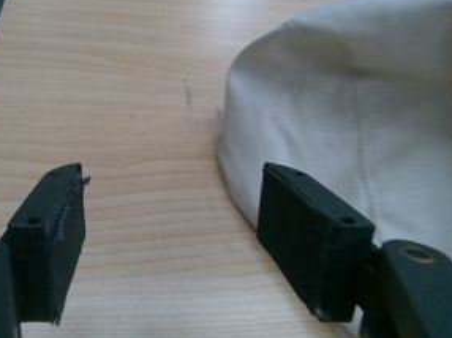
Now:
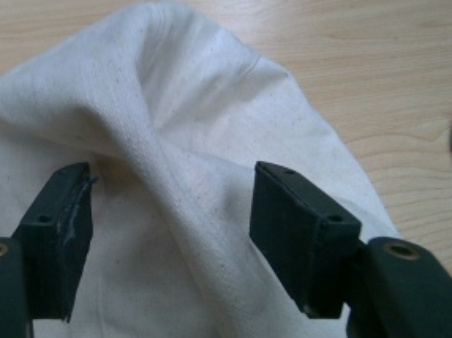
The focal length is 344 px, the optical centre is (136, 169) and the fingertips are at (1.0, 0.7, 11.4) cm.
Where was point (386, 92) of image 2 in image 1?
out of view
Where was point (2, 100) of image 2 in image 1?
[334, 16]
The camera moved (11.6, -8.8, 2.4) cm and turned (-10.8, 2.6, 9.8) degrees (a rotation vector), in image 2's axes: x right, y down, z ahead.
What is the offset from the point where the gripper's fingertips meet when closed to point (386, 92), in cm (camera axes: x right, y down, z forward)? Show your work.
Same point in image 1: out of view, so can't triangulate
Estimated depth ≈ 26.0 cm
Right of the camera ≈ 19.1 cm
Down from the camera ≈ -5.9 cm
From the fingertips = (right, down, depth) − fingertips = (19.1, -5.9, 26.0) − (1.0, 0.7, 11.4) = (18.1, -6.6, 14.6) cm
Between the fingers? no
